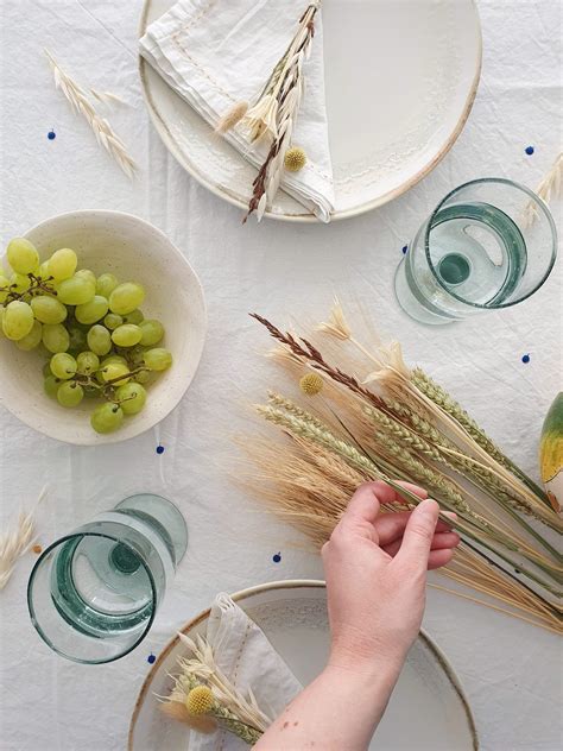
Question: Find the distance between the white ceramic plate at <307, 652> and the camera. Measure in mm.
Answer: Approx. 899 millimeters

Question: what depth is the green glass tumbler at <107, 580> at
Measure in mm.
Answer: Approx. 868 millimeters

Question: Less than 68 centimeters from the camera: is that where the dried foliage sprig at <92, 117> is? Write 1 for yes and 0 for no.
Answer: 0

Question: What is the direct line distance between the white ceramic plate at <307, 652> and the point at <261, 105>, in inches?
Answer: Approx. 16.5 inches

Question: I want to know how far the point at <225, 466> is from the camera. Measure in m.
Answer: Approx. 0.918 meters

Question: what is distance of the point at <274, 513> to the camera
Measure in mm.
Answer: Approx. 914 millimeters

